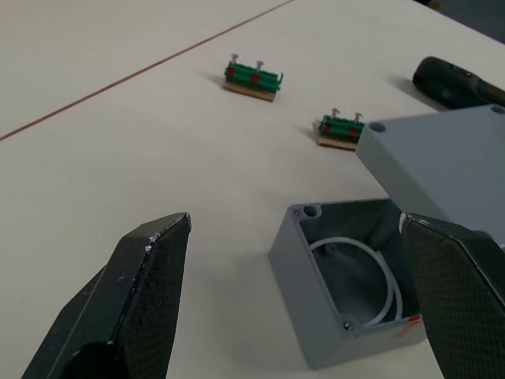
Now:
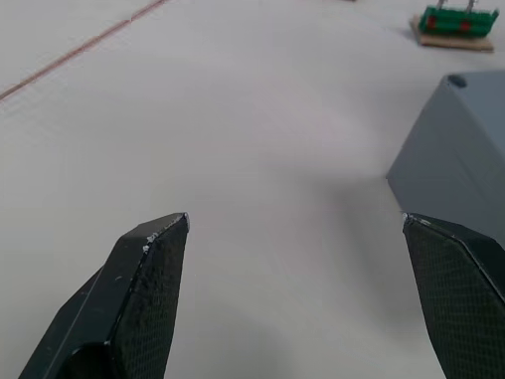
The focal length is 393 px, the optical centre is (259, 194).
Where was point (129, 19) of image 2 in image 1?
[77, 101]
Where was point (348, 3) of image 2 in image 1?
[266, 104]
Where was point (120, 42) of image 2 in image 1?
[66, 121]
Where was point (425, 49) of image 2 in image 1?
[322, 148]
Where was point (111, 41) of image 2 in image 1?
[58, 119]
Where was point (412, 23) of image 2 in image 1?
[314, 125]
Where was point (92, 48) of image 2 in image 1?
[41, 124]
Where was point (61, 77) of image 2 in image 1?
[9, 147]
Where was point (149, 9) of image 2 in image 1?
[96, 94]
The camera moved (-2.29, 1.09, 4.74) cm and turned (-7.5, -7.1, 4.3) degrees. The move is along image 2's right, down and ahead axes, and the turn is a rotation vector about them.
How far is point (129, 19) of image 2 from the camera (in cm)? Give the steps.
In image 1: (77, 101)
Lens distortion: small
Corrected for the turn = (77, 101) rotated by (7.5, 7.1, -4.3) degrees = (120, 63)
Shift in y = 63 − 19 = 44 px
Pixels from centre = 63 − 194 = -131 px
Depth = (focal length × move down − pixels from centre × move ahead) ÷ shift = (393 × 1.09 − (-131) × 4.74) ÷ 44 = (428.37 − (-620.94)) ÷ 44 = 1049.31 ÷ 44 = 23.8 cm
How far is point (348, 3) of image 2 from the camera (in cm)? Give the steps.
In image 1: (266, 104)
Lens distortion: small
Corrected for the turn = (266, 104) rotated by (7.5, 7.1, -4.3) degrees = (307, 45)
Shift in y = 45 − 3 = 42 px
Pixels from centre = 45 − 194 = -149 px
Depth = (focal length × move down − pixels from centre × move ahead) ÷ shift = (393 × 1.09 − (-149) × 4.74) ÷ 42 = (428.37 − (-706.26)) ÷ 42 = 1134.63 ÷ 42 = 27.0 cm
